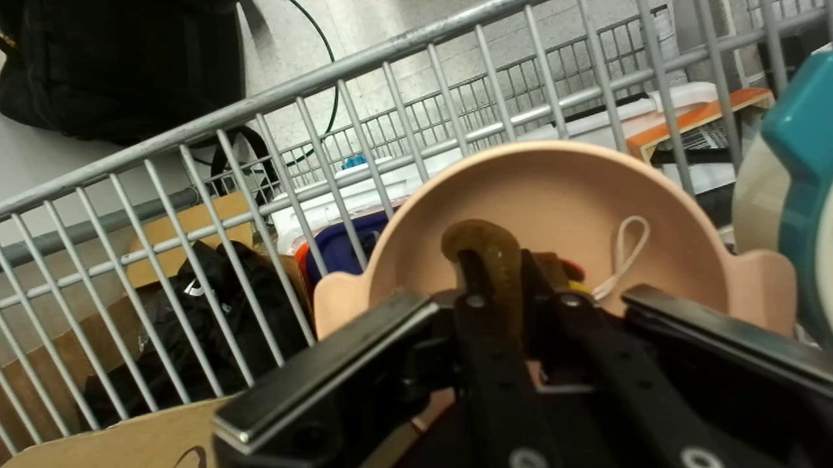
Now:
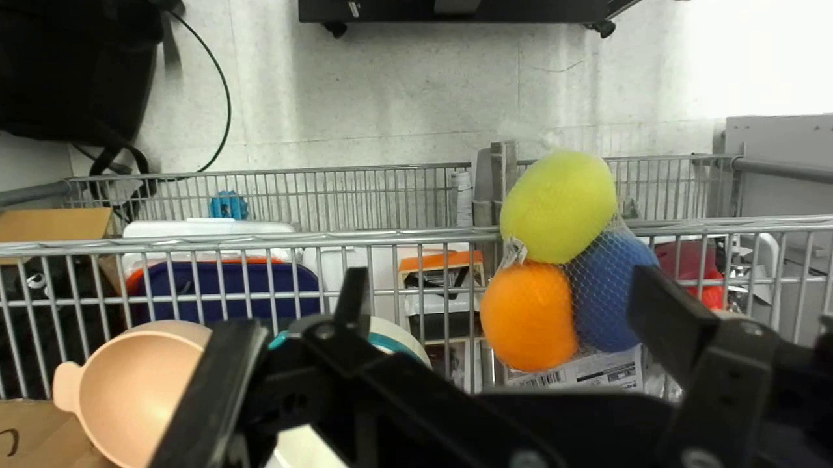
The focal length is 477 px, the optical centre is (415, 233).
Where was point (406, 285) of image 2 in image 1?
[654, 164]
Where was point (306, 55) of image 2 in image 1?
out of view
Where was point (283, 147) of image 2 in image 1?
[403, 83]
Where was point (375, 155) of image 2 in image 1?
[516, 54]
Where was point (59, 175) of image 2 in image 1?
[183, 185]
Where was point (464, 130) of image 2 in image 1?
out of view
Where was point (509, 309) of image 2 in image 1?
out of view
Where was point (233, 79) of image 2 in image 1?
[327, 23]
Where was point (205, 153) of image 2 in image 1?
[321, 120]
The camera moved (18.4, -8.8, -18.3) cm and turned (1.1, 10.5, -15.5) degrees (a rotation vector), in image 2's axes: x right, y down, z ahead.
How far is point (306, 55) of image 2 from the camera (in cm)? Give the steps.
Match in image 1: out of view, so can't triangulate
Estimated depth ~ 101.9 cm
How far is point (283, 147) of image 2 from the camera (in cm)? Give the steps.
Match in image 1: (403, 83)
Lens distortion: small
With the camera's turn undone = (403, 83) rotated by (-1.1, -10.5, 15.5) degrees = (356, 81)
Parallax in x = 356 - 283 = 73 px
Pixels from centre = 356 - 415 = -59 px
Depth = (focal length * move right - pixels from centre * move ahead) / parallax = (477 * 18.4 - (-59) * (-18.3)) / 73 = (8776.8 - 1079.7) / 73 = 7697.1 / 73 = 105.4 cm
